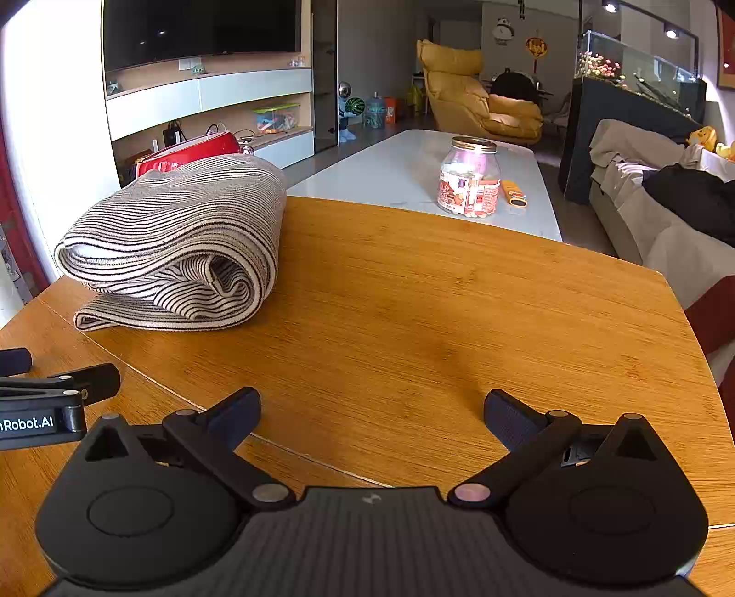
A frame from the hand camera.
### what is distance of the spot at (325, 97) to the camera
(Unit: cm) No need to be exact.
250

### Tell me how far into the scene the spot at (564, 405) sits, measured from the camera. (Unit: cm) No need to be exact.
15

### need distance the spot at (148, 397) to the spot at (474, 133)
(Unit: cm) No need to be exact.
220

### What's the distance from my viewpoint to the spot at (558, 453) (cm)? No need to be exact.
7

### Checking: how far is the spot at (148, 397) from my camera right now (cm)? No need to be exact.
15

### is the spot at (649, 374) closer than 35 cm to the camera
Yes

